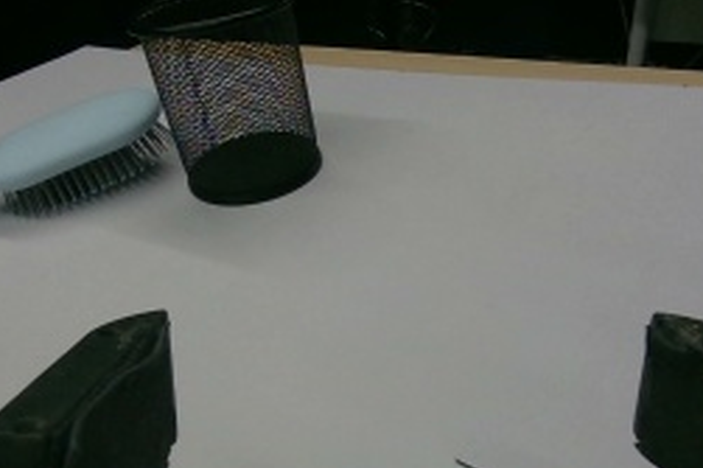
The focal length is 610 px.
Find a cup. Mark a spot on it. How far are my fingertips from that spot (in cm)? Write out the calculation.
Where the fingertips would meet: pixel (399, 354), depth ≈ 11.2 cm
Cup: pixel (214, 32), depth ≈ 28.6 cm
Ahead = object depth - fingertip depth = 28.6 - 11.2 = 17.4 cm
Right of the fingertips ≈ -7.3 cm
Down from the fingertips ≈ -13.9 cm
Straight-line distance = √(ahead² + right² + down²) = √(17.4² + (-7.3)² + (-13.9)²) = 23.4 cm
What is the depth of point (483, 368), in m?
0.227
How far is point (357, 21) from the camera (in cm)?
162.6
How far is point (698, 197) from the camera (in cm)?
29.0
